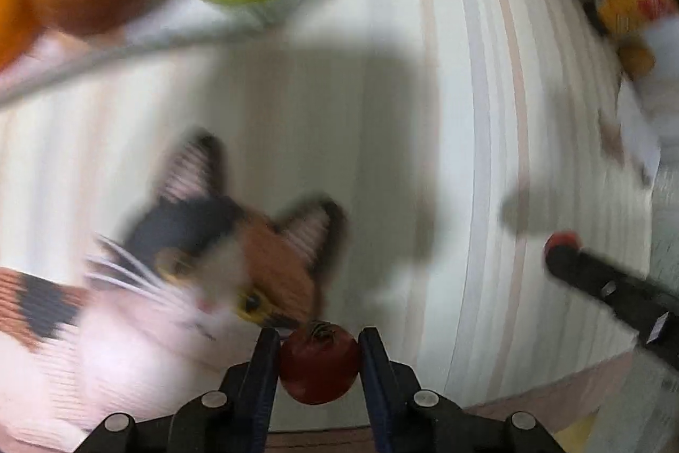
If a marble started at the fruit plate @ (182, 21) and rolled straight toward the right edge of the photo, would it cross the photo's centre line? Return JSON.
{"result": "yes"}
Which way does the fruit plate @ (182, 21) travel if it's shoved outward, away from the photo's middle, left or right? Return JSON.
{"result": "left"}
